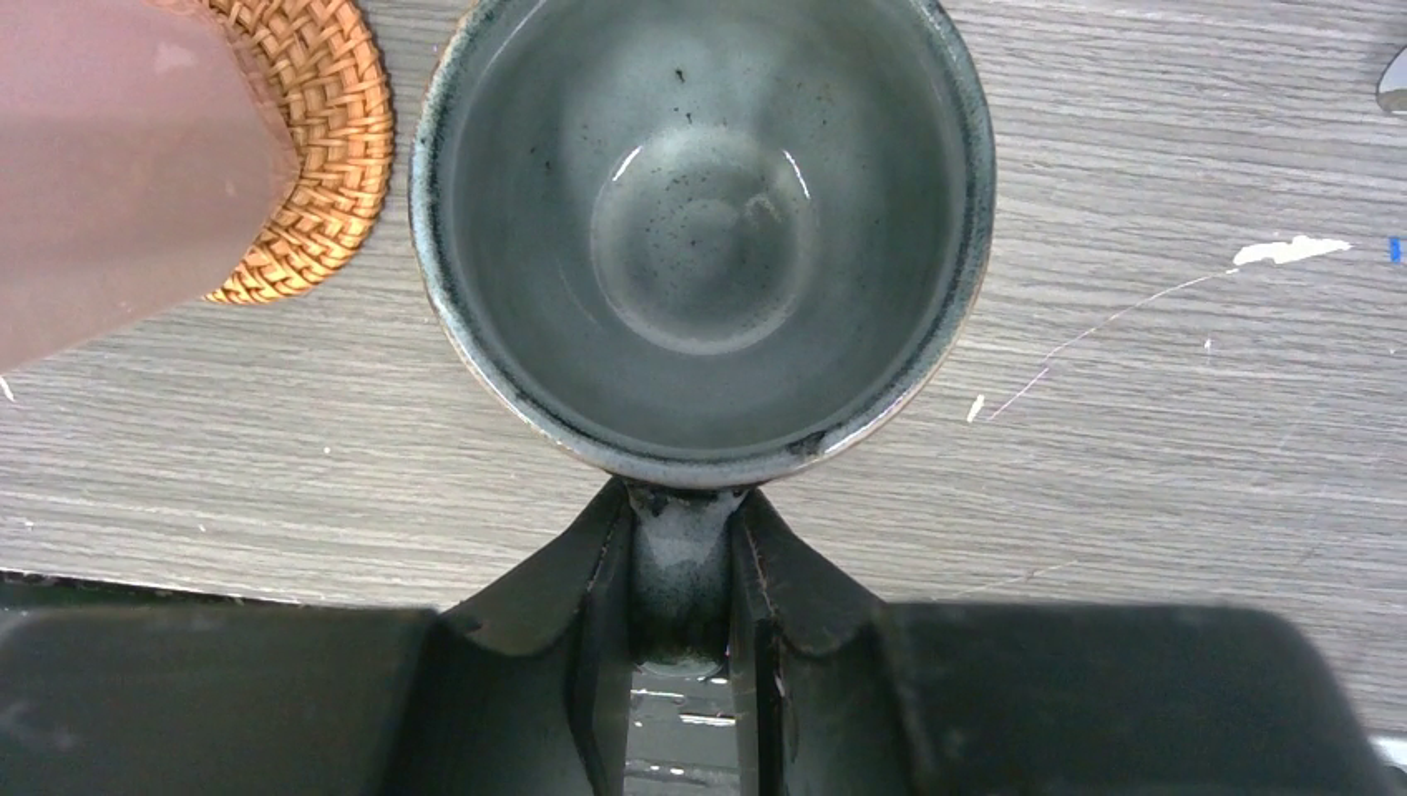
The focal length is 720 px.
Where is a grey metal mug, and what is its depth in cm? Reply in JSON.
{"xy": [705, 166], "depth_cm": 12.2}
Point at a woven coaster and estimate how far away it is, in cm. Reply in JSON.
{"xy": [309, 37], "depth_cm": 17.3}
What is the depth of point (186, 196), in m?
0.129
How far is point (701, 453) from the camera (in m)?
0.105
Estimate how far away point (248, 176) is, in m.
0.148
